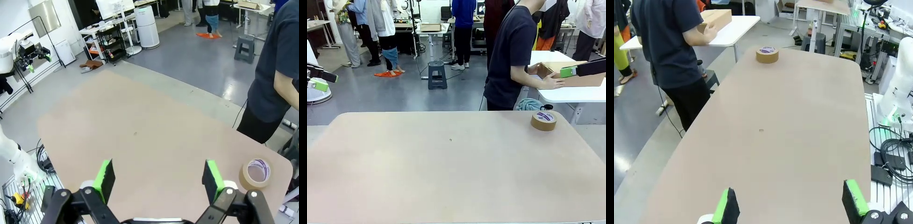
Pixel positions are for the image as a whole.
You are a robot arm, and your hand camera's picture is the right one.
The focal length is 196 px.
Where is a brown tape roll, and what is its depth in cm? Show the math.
Location: (766, 54)
Edge pixels: (755, 54), (778, 54)
Size in pixels = 778 − 755 = 23 px
Physical size ≈ 10.5 cm
Depth = focal length × physical size ÷ size in pixels = 196 × 10.5 ÷ 23 = 89.5 cm
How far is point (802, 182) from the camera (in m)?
0.508
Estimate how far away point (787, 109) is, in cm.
68.5
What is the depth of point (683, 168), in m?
0.524
